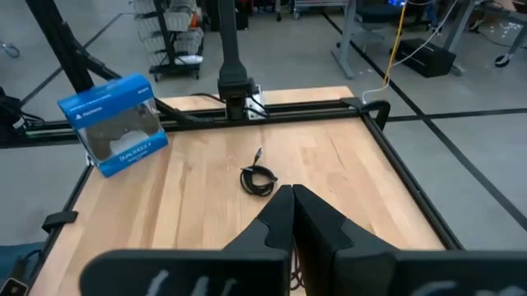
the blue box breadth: 17.0 centimeters
